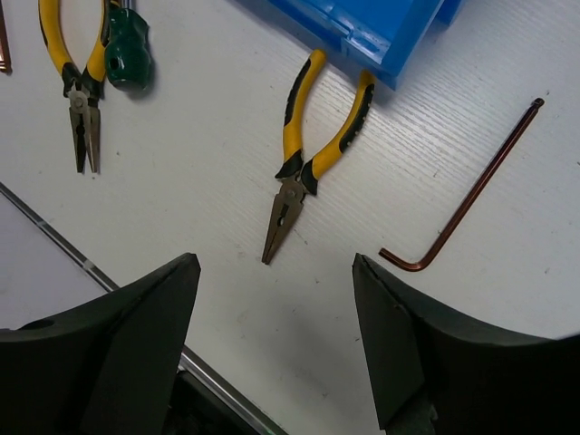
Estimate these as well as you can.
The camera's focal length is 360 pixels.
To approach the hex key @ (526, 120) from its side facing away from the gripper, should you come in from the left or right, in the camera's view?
right

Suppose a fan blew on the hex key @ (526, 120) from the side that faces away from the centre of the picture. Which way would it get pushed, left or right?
left

